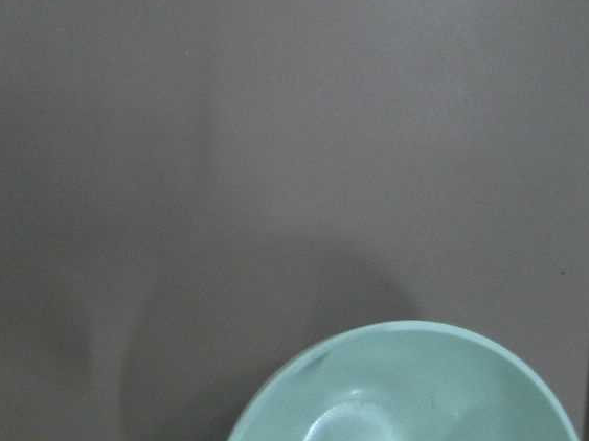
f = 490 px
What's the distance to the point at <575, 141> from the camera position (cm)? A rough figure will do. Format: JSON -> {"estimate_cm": 25}
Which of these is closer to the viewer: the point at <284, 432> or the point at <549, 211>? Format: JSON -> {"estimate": "point at <284, 432>"}
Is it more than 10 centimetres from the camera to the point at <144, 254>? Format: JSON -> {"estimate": true}
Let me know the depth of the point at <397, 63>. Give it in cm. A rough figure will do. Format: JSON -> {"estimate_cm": 23}
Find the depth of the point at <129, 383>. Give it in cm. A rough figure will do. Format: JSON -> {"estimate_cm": 19}
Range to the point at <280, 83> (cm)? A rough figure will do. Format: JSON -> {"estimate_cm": 22}
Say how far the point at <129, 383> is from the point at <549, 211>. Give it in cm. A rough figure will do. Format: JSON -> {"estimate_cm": 21}
